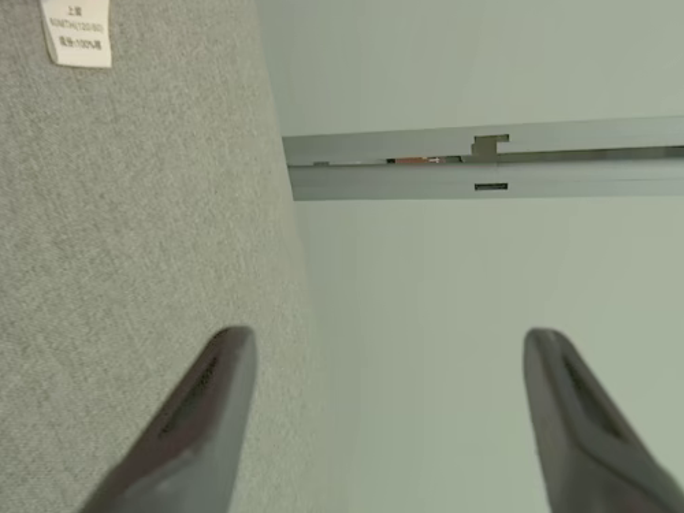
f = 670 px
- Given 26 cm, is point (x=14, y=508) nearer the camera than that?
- yes
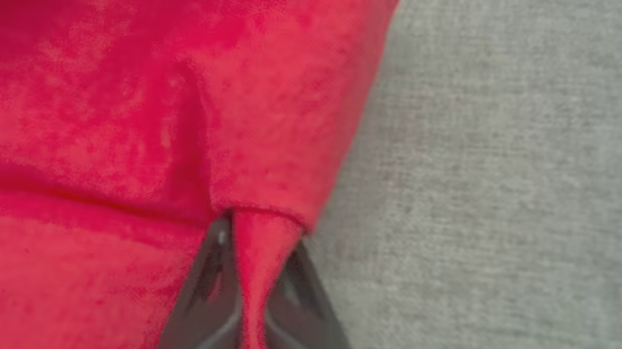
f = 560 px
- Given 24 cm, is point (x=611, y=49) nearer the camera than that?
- yes
